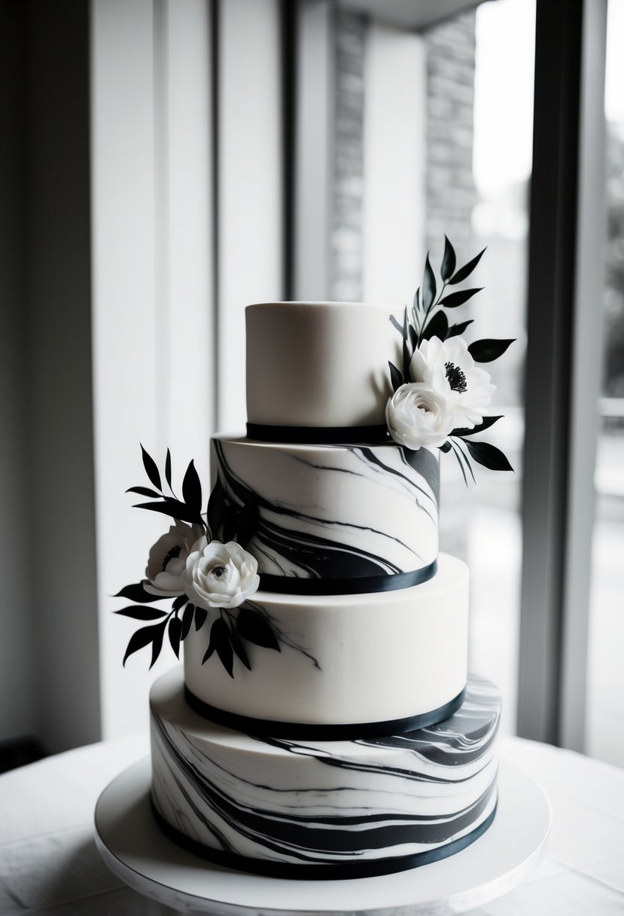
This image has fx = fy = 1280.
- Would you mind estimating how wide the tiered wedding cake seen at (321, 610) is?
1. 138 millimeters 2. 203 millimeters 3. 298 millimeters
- 3
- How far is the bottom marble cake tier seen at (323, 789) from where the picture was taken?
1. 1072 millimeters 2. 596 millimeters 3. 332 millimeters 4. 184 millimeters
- 1
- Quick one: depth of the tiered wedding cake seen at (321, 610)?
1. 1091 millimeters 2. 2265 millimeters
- 1
